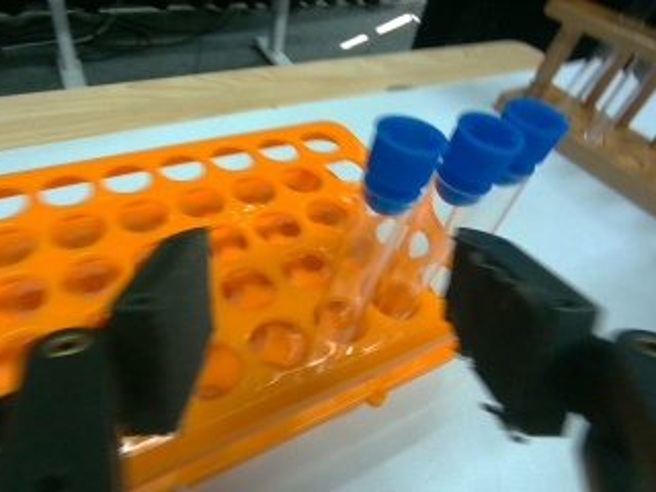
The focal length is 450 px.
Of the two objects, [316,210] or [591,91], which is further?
[591,91]

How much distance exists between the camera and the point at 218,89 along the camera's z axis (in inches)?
14.29

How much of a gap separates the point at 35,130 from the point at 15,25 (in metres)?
1.796

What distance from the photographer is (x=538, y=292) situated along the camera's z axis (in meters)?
0.075

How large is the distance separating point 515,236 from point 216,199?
0.183 metres

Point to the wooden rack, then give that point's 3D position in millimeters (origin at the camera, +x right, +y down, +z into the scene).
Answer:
[642,93], at (230, -112, 346)

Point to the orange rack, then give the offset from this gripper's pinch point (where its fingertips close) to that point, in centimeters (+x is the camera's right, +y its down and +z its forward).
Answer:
[109,267], offset (-7.2, -0.1, 2.7)

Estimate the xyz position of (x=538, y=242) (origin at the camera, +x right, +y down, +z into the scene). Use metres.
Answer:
(0.122, -0.002, 0.271)

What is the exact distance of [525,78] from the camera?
438 mm

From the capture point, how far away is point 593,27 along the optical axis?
0.310m

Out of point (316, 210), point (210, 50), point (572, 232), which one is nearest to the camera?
point (316, 210)

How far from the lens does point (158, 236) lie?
0.153 meters

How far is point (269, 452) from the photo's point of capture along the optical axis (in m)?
0.158

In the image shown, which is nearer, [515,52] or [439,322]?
[439,322]

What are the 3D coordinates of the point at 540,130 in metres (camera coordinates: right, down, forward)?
(0.052, -0.029, 0.115)

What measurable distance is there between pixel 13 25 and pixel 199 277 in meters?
2.068

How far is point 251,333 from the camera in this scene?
135 millimetres

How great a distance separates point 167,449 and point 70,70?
160.2 centimetres

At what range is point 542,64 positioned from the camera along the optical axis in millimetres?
355
